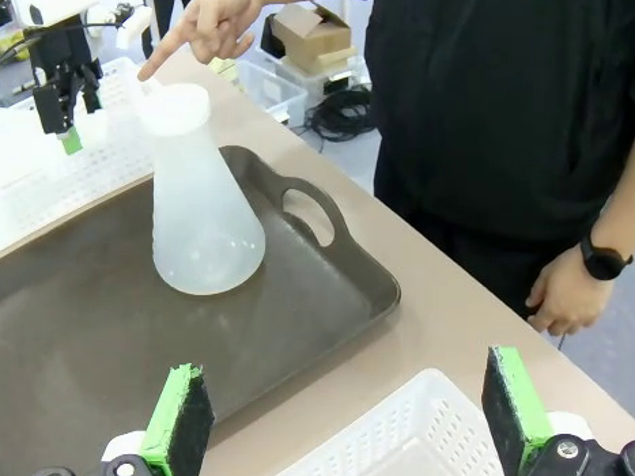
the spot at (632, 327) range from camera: 1.298m
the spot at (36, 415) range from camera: 0.348m
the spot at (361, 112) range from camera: 2.133m
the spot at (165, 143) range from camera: 0.338m
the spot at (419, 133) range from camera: 0.523m
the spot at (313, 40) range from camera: 2.005m
